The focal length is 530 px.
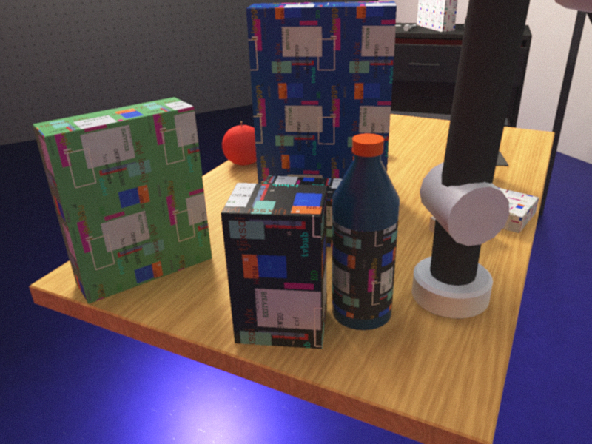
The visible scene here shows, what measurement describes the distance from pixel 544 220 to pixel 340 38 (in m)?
1.91

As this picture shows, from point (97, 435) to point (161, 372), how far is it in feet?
0.83

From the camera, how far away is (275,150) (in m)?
0.83

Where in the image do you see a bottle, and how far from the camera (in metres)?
[364, 239], 0.528 metres

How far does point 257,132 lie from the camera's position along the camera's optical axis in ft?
2.68

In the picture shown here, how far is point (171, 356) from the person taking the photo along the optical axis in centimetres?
163.0

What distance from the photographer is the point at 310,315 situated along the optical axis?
538 millimetres

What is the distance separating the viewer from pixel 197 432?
4.509ft

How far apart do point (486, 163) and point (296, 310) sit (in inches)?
9.46

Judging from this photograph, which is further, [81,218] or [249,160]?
[249,160]

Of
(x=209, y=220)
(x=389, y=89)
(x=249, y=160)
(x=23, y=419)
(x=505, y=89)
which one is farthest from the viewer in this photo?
(x=23, y=419)

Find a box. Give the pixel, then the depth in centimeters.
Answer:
(127, 193), 61.4 centimeters

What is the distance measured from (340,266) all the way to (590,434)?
115.6 cm

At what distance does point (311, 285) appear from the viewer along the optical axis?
1.704ft

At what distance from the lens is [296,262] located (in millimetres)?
509

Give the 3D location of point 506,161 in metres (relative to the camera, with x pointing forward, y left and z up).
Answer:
(0.990, -0.395, 0.113)

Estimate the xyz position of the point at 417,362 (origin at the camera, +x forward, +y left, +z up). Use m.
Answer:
(0.536, -0.124, -0.143)

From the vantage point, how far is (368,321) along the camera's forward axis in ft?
1.89

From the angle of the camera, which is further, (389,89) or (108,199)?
(389,89)
